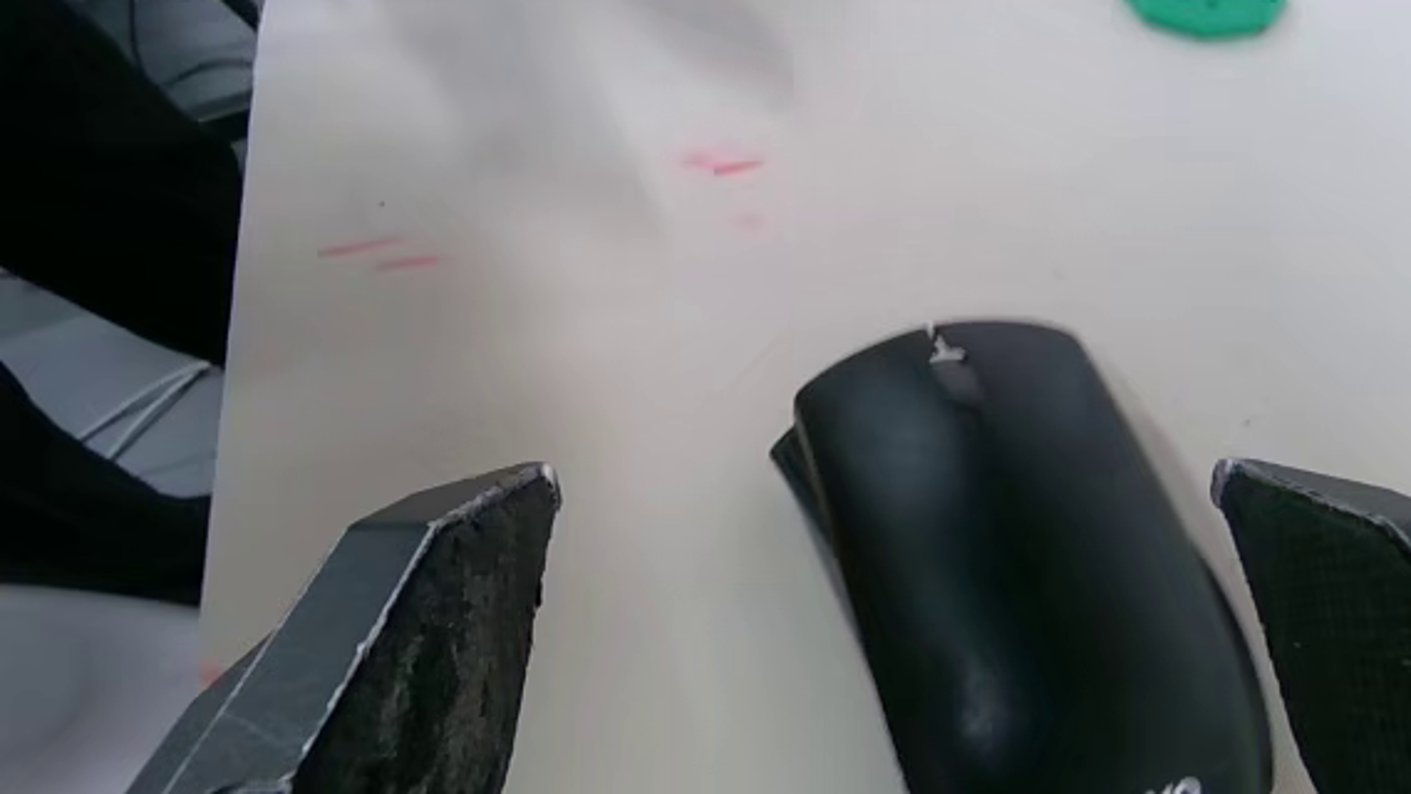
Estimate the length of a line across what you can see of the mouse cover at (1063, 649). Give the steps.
Actual size ≈ 6.2 cm
Edge pixels: (884, 713), (1223, 594)
Apparent size = √((1223 − 884)² + (713 − 594)²) = 359 px
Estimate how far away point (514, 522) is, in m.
0.089
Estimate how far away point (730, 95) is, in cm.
27.8
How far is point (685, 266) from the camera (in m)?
0.236
